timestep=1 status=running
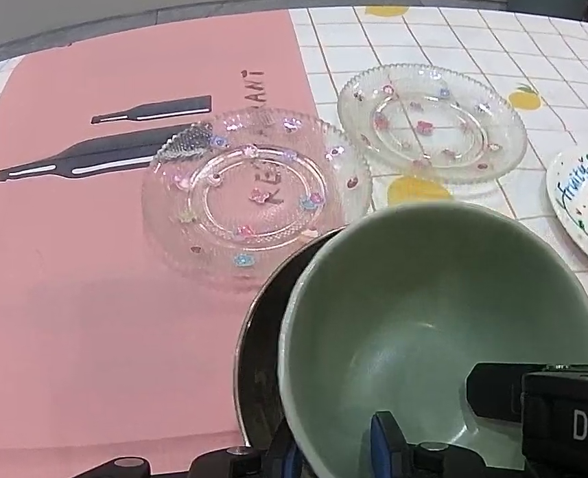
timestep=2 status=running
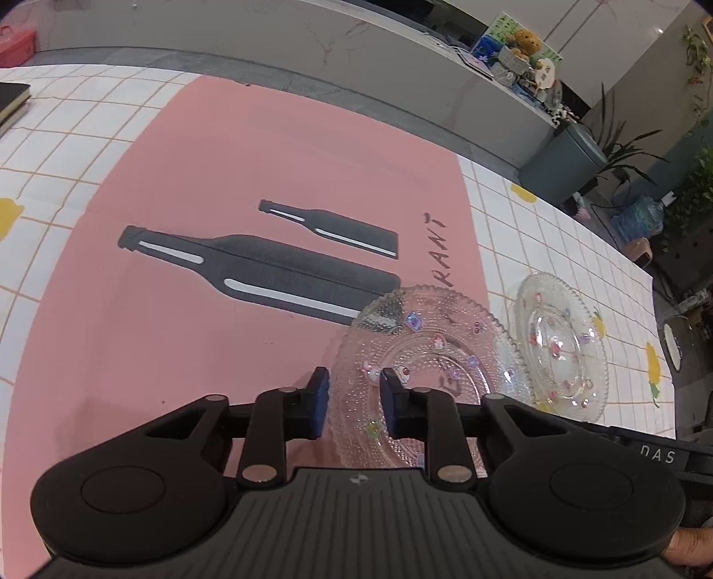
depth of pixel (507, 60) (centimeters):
105.3
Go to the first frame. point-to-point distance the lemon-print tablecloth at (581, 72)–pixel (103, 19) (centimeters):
135.6
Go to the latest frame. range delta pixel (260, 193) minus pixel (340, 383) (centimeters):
5.2
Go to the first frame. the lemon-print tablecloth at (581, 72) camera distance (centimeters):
48.2
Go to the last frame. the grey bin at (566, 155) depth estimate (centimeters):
112.3
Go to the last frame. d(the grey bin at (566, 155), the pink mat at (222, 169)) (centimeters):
142.3
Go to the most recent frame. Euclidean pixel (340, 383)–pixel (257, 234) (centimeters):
10.4
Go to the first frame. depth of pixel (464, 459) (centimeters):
9.1
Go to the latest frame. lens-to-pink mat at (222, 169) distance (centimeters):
21.2
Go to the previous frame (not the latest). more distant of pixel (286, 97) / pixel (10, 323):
pixel (286, 97)
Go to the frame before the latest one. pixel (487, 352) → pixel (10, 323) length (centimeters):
27.1
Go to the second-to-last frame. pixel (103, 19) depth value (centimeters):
138.9
